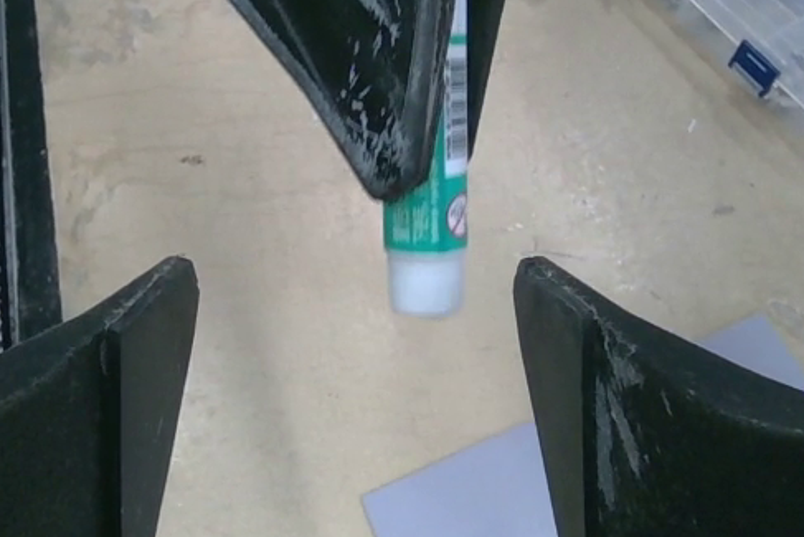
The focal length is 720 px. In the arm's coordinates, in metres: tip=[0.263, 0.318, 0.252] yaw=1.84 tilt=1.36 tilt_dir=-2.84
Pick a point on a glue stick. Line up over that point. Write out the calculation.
Glue stick: at (425, 218)
Spot straight below the gripper: (416, 497)
Error right in the picture ~ 0.016 m
Error up in the picture ~ 0.020 m
Picture right, in the arm's axes = (cos(yaw), sin(yaw)) = (cos(1.84), sin(1.84)) = (-0.266, 0.964)
Picture up, in the arm's axes = (-sin(yaw), cos(yaw)) = (-0.964, -0.266)
Move = error right * picture right + error up * picture up = 0.016 * (-0.266, 0.964) + 0.020 * (-0.964, -0.266) = (-0.024, 0.010) m
Goal = tip + move = (0.263, 0.318) + (-0.024, 0.010) = (0.239, 0.328) m
Distance to move = sqrt((-0.024)**2 + 0.010**2) = 0.026 m
Lined up to begin with (within 0.02 m)? 0.026 >= 0.02, so no
